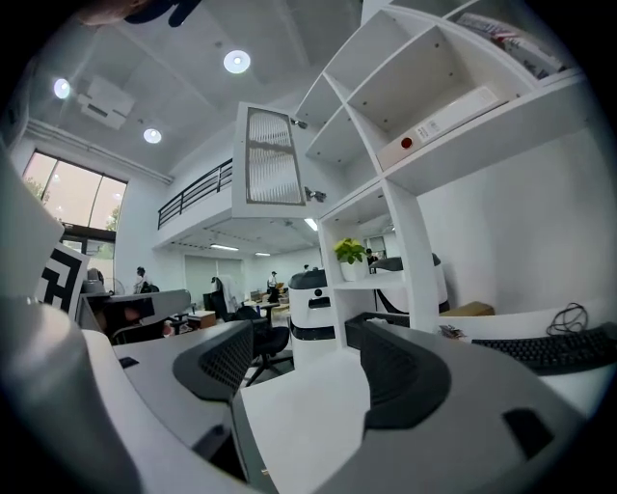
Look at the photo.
### Give me the depth of the cabinet door at (x=269, y=159). Answer in m. Tell me briefly.
I'd estimate 0.49 meters.

### What's the camera's distance to pixel (x=173, y=231), in m? Tell me briefly.
Roughly 2.96 meters from the viewpoint.

### What distance is there between pixel (x=408, y=290) and the cabinet door at (x=269, y=159), in m? Tell me briefly.
~0.61 meters

### Is the distance from the camera to pixel (x=275, y=255) smaller than the distance from the camera to pixel (x=198, y=209)? Answer yes or no.
no

### How far off is pixel (x=196, y=205) from whoever took this picture, in m? Tell me briefly.
Maybe 2.71 meters.

### Which sits closer to the camera, pixel (x=378, y=239) or pixel (x=270, y=144), in this frame? Tell me briefly.
The nearer one is pixel (x=270, y=144).

### What is the distance between pixel (x=196, y=205) and pixel (x=198, y=209), measured point to point, in m? Tell me briefly.
About 0.17 meters.

### From this vantage point, how far off is pixel (x=408, y=290), in m? Tell me briefly.
Depth: 0.27 meters.

